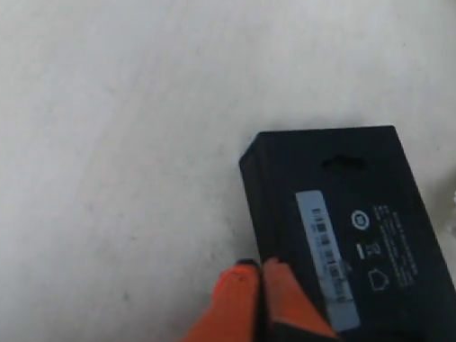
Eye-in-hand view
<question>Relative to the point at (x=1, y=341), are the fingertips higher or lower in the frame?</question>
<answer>higher</answer>
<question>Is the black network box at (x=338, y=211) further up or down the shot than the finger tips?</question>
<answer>up</answer>
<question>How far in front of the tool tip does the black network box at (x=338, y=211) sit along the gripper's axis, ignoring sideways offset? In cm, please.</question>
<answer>1.9</answer>
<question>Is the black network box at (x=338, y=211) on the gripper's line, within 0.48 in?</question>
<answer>no</answer>
